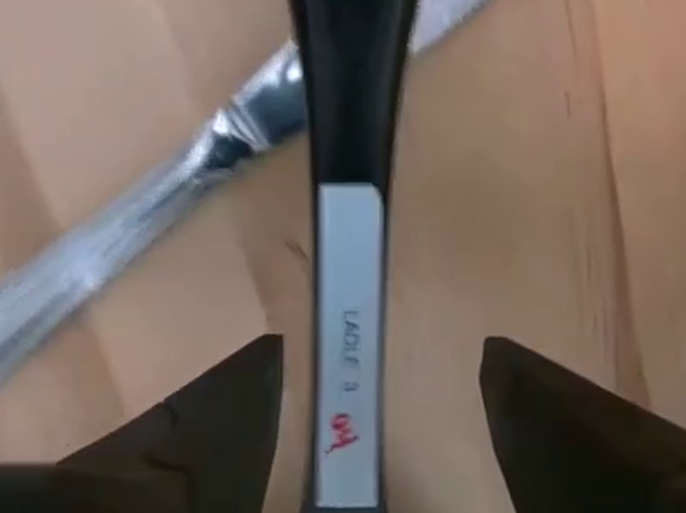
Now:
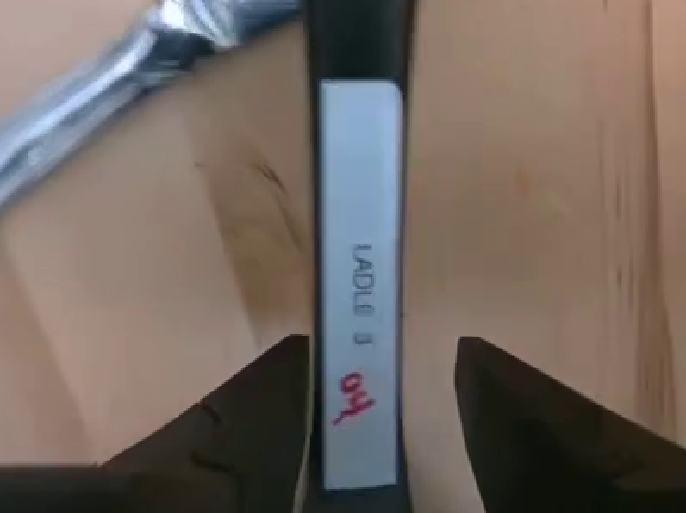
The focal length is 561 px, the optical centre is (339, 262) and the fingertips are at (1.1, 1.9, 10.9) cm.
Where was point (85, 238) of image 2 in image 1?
[153, 314]
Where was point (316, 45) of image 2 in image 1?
[316, 156]
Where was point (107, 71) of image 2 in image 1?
[172, 174]
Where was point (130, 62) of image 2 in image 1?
[189, 167]
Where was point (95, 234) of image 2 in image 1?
[161, 310]
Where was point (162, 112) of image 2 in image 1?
[214, 204]
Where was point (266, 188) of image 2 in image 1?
[294, 260]
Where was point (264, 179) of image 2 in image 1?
[292, 253]
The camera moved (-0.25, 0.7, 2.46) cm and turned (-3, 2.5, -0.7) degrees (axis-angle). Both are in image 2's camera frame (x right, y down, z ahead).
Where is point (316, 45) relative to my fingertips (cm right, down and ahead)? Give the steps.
Same point in image 1: (316, 156)
Lens distortion: small
With the camera's turn undone = (316, 156) rotated by (3, -2.5, 0.7) degrees = (293, 124)
Shift in y = 124 - 45 = 79 px
Pixels from centre = 124 - 262 = -138 px
Depth = (focal length · move down - pixels from centre · move ahead) / shift = (561 · 0.7 - (-138) · 2.46) / 79 = (392.7 - (-339.48)) / 79 = 732.18 / 79 = 9.3 cm
Right of the camera = (x - centre x) · depth / focal length = (316 - 339) · 9.3 / 561 = -0.4 cm
Down from the camera = (y - centre y) · depth / focal length = (45 - 262) · 9.3 / 561 = -3.6 cm
From the fingertips = (right, down, depth) - fingertips = (-0.4, -3.6, 9.3) - (1.1, 1.9, 10.9) = (-1.5, -5.5, -1.6) cm
Is that point where the fingertips would close? no
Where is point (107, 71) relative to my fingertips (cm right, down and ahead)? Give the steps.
Same point in image 1: (172, 174)
Lens distortion: small
With the camera's turn undone = (172, 174) rotated by (3, -2.5, 0.7) degrees = (144, 140)
Shift in y = 140 - 71 = 69 px
Pixels from centre = 140 - 262 = -122 px
Depth = (focal length · move down - pixels from centre · move ahead) / shift = (561 · 0.7 - (-122) · 2.46) / 69 = (392.7 - (-300.12)) / 69 = 692.82 / 69 = 10.0 cm
Right of the camera = (x - centre x) · depth / focal length = (107 - 339) · 10.0 / 561 = -4.1 cm
Down from the camera = (y - centre y) · depth / focal length = (71 - 262) · 10.0 / 561 = -3.4 cm
From the fingertips = (right, down, depth) - fingertips = (-4.1, -3.4, 10.0) - (1.1, 1.9, 10.9) = (-5.2, -5.3, -0.9) cm
Is that point where the fingertips would close? no
